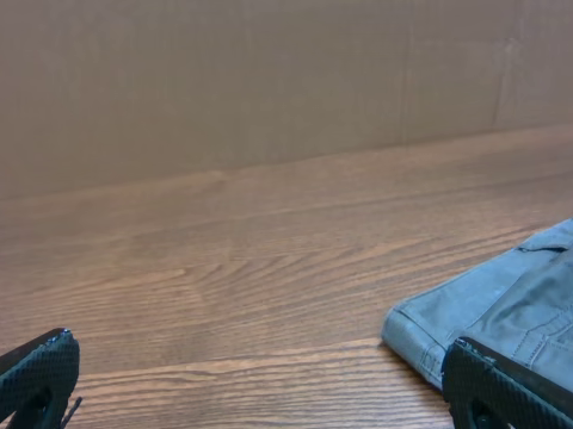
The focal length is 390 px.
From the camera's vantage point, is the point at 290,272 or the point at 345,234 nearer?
the point at 290,272

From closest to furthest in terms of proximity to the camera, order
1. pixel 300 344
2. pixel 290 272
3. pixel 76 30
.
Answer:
pixel 300 344
pixel 290 272
pixel 76 30

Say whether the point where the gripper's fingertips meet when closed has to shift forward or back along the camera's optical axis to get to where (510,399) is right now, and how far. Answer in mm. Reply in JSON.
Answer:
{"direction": "back", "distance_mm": 21}

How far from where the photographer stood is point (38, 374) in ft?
0.25

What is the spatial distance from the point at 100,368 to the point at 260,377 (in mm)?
131

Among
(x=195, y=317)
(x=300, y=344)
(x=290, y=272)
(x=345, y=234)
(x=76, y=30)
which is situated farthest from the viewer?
(x=76, y=30)

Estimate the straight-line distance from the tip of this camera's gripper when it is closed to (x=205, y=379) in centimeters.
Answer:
21.5

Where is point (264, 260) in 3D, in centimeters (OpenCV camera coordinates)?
(-2.3, 4.8, 40.1)

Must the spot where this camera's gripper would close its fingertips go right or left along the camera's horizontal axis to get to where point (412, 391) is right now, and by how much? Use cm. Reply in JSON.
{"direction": "right", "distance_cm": 9.0}

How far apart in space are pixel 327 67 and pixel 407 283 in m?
0.33

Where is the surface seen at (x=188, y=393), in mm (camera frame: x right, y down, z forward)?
(-71, 129, 273)

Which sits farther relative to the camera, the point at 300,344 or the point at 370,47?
the point at 370,47

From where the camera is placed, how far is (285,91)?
557mm

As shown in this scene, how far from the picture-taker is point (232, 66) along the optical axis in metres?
0.53

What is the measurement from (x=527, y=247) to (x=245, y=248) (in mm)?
276

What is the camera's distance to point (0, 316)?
0.37 meters

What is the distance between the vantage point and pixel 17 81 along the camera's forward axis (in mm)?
512

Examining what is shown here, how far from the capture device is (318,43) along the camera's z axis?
52.7 cm

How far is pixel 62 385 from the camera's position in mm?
86

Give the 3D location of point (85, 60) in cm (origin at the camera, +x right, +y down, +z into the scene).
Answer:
(-27.2, -20.9, 50.6)

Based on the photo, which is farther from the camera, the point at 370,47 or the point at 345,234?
the point at 370,47

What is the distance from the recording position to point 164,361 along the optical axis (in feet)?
0.99

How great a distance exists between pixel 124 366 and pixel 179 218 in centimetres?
23.0

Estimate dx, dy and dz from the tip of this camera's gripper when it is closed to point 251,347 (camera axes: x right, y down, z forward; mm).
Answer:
(-22, 71, 210)

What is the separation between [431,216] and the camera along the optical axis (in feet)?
1.44

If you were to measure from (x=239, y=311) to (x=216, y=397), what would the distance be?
0.273 feet

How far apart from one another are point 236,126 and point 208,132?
4.4 cm
